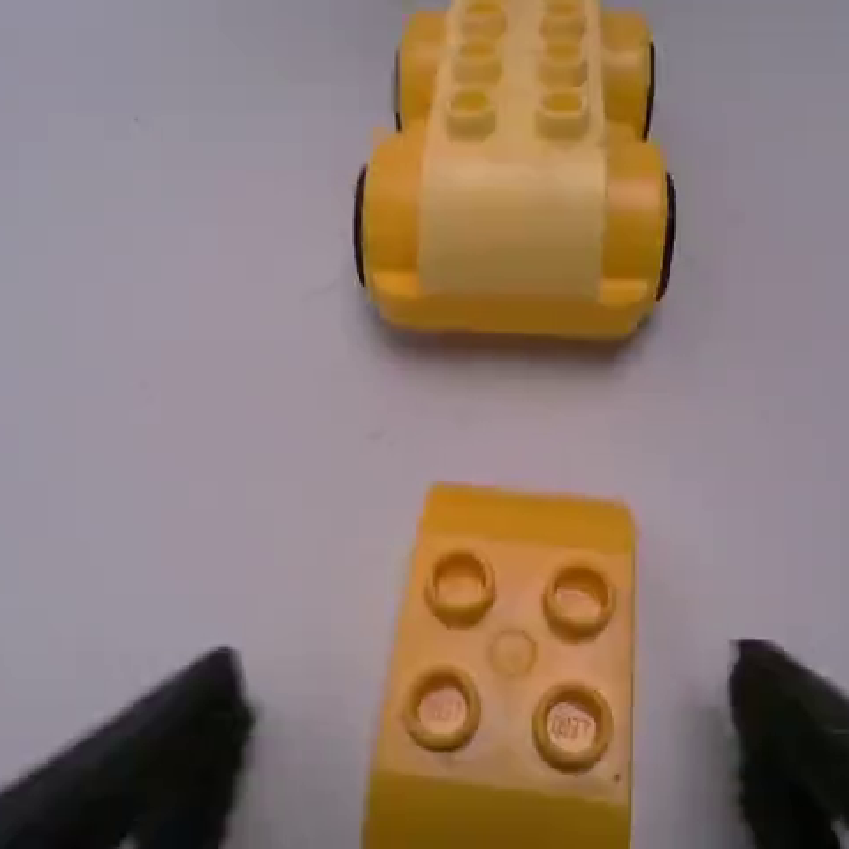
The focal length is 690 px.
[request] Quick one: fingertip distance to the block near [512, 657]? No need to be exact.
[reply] 0.01 m
